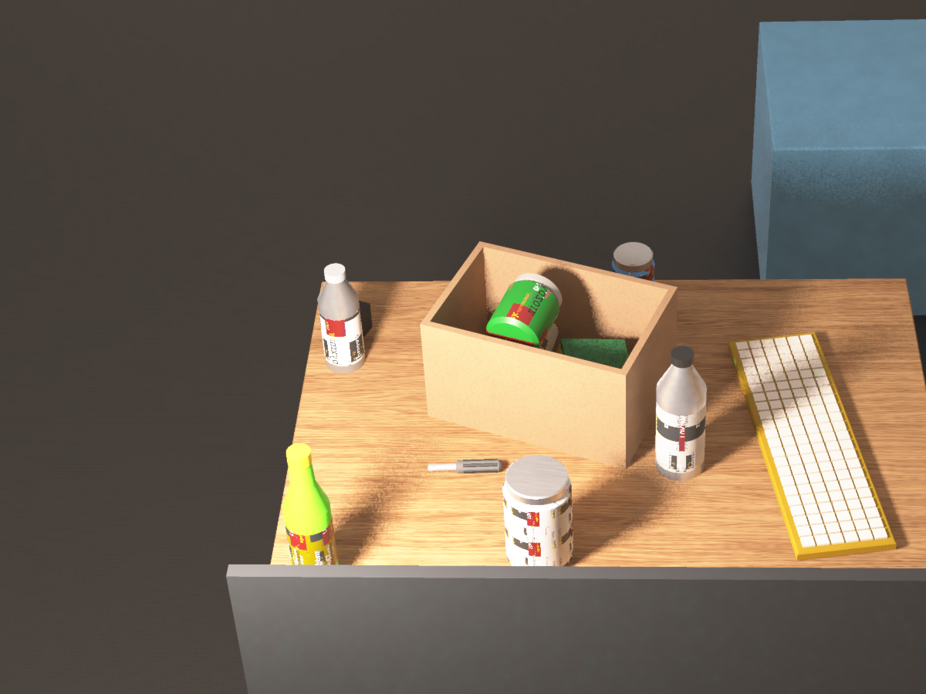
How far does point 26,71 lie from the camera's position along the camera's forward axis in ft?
16.278

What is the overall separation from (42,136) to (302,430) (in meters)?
2.182

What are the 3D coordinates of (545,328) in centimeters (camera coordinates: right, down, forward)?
(11.3, -2.6, 268.3)

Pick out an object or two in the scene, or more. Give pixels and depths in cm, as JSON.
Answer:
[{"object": "keyboard", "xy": [809, 448], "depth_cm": 268.5}, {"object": "jar", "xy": [538, 512], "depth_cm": 247.0}]

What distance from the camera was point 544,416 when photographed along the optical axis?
2.700 metres

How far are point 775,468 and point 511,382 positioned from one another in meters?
0.376

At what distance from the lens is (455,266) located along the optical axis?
13.956ft

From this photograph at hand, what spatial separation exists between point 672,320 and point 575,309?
0.501 ft

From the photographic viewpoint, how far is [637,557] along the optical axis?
2.570 m

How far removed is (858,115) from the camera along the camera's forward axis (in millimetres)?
3870

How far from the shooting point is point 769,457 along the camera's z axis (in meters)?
2.679

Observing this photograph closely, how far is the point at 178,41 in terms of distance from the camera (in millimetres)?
5035

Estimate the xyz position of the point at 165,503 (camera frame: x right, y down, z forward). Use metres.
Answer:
(-0.565, 0.298, 3.738)

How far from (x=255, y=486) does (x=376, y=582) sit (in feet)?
4.741

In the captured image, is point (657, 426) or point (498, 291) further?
point (498, 291)

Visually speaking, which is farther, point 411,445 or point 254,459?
point 254,459

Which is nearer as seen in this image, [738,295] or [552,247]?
[738,295]

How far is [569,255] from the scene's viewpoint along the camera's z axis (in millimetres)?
4262
